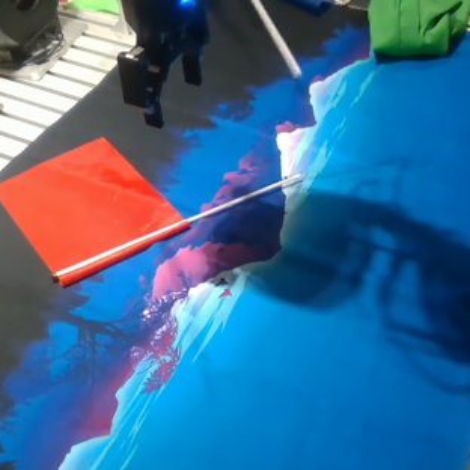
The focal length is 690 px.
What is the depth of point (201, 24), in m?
0.802
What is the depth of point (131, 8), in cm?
70.3
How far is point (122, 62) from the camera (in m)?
0.717
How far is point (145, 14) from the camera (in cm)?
70.1
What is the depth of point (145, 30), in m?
0.715
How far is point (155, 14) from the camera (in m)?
0.699
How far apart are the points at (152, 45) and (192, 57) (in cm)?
10.2
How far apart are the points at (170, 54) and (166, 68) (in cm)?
1.5
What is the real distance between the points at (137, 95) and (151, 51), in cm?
4.8
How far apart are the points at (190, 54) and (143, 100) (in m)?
0.115
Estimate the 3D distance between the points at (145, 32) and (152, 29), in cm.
1.0
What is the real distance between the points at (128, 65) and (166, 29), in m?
0.054
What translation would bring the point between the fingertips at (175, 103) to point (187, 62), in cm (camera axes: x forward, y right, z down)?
0.5, 1.4, -5.0
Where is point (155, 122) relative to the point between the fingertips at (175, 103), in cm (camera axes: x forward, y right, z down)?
-3.9, -1.7, 3.0
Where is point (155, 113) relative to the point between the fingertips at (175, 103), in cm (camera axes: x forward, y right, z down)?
-4.5, -1.6, 2.1
